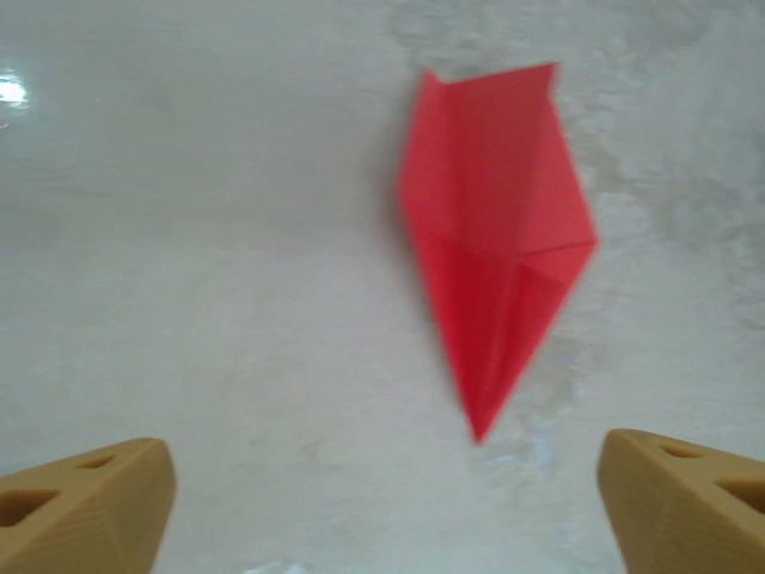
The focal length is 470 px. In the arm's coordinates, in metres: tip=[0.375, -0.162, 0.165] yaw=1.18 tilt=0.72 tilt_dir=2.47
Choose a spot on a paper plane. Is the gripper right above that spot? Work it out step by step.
Paper plane: at (496, 239)
Spot straight below the gripper: (312, 416)
Gap right in the image ≈ 0.090 m
Gap up in the image ≈ 0.090 m
Image right, in the arm's axes = (cos(yaw), sin(yaw)) = (cos(1.18), sin(1.18)) = (0.381, 0.925)
Image up, in the arm's axes = (-sin(yaw), cos(yaw)) = (-0.925, 0.381)
Move = gap right × image right + gap up × image up = 0.090 × (0.381, 0.925) + 0.090 × (-0.925, 0.381) = (-0.049, 0.118) m
New position = tip + move = (0.375, -0.162) + (-0.049, 0.118) = (0.326, -0.044) m
Distance to move = √((-0.049)² + 0.118²) = 0.128 m
Lined up (within 0.02 m)? 0.128 ≥ 0.02, so no
